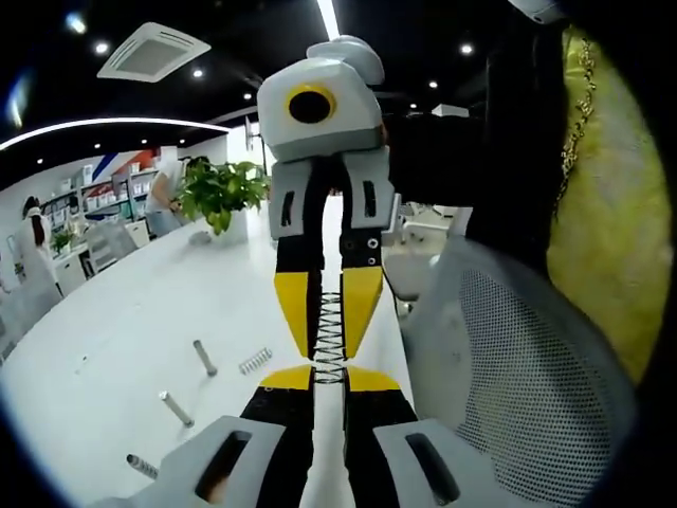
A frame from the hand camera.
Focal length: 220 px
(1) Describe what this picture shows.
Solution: Two grippers with yellow tips hold a coil spring between them over a white table, with small metal parts lying nearby and shelves and people in the background.
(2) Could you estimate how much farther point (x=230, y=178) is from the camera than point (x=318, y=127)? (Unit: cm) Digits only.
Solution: 53.1
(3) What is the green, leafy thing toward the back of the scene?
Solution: A potted plant
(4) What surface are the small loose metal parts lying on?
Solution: A white tabletop
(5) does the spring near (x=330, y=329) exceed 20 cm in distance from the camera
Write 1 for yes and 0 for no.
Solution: 0
